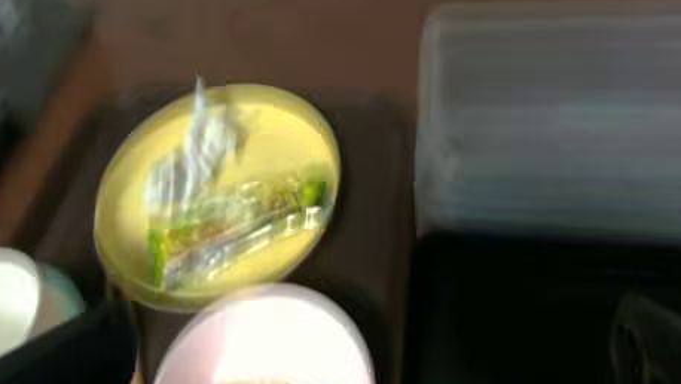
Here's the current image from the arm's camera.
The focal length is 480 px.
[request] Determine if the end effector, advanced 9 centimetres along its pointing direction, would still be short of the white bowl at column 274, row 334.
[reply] yes
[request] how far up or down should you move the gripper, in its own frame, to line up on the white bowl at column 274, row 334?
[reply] It's 0.146 metres down.
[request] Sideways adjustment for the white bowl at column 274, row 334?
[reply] It comes to 0.056 metres left.
